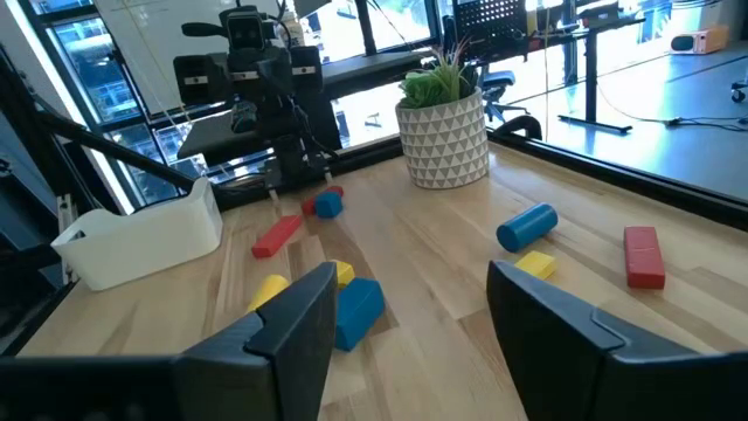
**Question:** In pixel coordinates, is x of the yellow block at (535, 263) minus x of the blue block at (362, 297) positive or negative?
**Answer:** positive

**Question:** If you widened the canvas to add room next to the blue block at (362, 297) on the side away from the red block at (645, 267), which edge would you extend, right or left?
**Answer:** left

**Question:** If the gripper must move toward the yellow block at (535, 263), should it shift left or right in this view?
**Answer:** right

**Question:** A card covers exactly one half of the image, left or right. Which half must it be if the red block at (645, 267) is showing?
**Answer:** left

